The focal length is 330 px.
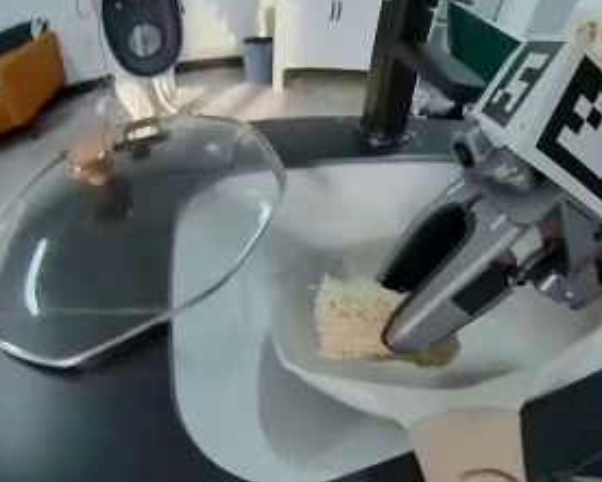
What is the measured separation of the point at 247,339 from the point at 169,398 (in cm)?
6.7

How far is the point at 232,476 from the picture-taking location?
6.72 inches

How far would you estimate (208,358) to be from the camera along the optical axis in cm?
23.2

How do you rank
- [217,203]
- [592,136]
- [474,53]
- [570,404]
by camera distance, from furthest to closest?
1. [474,53]
2. [217,203]
3. [570,404]
4. [592,136]

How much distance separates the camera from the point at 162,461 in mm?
182

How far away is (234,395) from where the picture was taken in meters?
0.211

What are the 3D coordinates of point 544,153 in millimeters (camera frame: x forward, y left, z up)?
(124, -105, 47)

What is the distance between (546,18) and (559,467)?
130.78 inches

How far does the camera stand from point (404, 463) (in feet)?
0.518

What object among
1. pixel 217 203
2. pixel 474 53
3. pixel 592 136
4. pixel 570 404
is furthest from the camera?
pixel 474 53

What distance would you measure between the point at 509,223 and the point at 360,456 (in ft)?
0.526

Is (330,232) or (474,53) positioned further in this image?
(474,53)

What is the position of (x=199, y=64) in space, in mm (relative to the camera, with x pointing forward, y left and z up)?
(2612, 823, 1309)

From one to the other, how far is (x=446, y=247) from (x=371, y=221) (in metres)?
0.157

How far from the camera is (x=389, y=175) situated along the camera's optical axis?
368mm

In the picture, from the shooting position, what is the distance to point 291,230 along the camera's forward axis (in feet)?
1.183

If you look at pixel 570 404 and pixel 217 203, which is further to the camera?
pixel 217 203

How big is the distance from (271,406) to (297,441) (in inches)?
1.16

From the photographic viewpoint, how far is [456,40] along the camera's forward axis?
202.0cm

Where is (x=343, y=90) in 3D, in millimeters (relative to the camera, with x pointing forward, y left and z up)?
(2295, -232, 1035)

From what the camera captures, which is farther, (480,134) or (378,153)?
(378,153)

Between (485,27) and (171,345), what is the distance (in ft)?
7.888

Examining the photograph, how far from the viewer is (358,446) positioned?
17.3 cm
